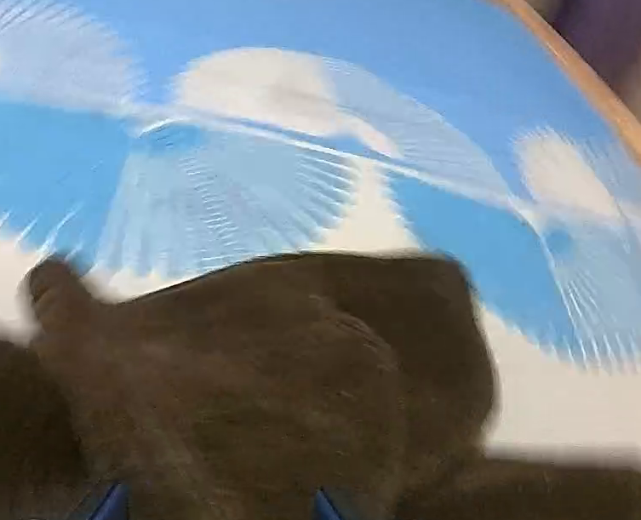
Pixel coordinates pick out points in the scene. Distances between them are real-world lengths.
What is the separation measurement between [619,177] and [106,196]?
542mm

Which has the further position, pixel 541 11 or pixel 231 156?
pixel 541 11

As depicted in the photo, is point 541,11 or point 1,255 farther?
point 541,11

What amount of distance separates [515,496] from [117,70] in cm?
40.3

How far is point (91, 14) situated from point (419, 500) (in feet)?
1.63

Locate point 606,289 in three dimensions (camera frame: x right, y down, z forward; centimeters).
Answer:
(23.0, 1.7, 47.4)

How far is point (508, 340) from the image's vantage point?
15.09 inches

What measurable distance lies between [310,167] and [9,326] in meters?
0.24

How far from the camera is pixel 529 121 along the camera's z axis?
66.2 cm

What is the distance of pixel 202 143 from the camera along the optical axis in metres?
0.42

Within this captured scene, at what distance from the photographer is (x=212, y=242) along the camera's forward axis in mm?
351

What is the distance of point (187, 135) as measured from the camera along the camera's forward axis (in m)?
0.42

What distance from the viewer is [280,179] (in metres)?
0.42

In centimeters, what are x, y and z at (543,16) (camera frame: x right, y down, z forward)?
(45.8, -49.7, 116.7)

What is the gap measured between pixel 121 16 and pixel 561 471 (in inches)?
20.02

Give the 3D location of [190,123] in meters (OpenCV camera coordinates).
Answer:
(-0.088, -0.096, 0.432)

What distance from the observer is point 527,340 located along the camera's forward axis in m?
0.39

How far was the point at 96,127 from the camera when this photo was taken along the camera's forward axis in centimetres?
39.5

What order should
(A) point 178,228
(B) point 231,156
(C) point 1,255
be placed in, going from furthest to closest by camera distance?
(B) point 231,156
(A) point 178,228
(C) point 1,255

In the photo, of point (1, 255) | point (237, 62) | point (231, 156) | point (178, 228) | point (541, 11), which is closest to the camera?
point (1, 255)

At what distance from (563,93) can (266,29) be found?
401 millimetres

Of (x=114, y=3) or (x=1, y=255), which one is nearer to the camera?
(x=1, y=255)

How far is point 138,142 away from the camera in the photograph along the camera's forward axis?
39.7 cm
